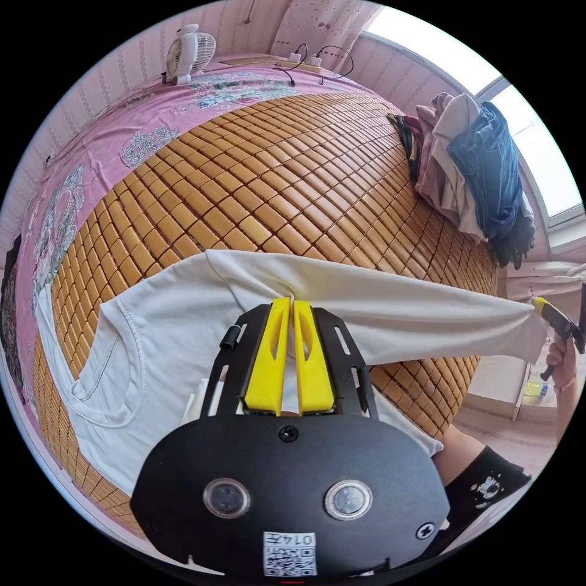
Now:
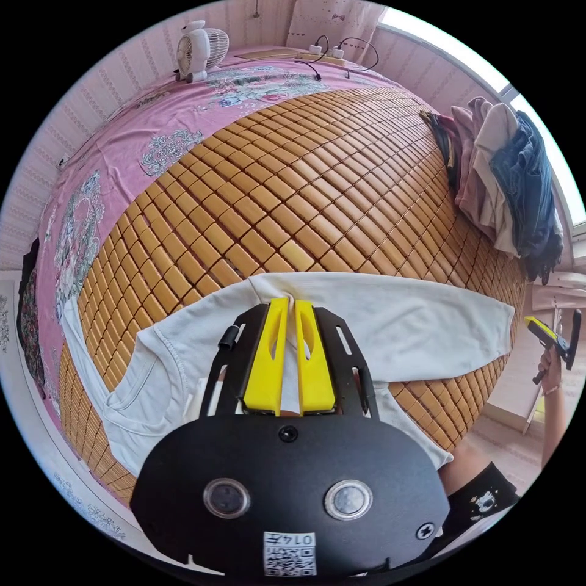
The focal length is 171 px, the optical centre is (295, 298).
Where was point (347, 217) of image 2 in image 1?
[305, 197]
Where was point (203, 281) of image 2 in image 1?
[166, 254]
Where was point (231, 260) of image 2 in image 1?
[194, 234]
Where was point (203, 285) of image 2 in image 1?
[165, 258]
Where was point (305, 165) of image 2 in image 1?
[268, 155]
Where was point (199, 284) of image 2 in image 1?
[162, 258]
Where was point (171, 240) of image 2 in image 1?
[141, 221]
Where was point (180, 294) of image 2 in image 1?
[144, 268]
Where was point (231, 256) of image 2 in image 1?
[193, 231]
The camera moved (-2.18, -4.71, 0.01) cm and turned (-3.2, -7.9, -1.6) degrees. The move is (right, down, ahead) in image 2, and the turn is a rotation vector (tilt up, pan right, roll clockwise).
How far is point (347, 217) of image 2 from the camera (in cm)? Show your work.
Match in image 1: (305, 197)
Lens distortion: too large to triangulate
Depth by eye ≈ 20.8 cm
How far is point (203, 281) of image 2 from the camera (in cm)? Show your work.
Match in image 1: (166, 254)
Lens distortion: too large to triangulate
Depth by eye ≈ 19.0 cm
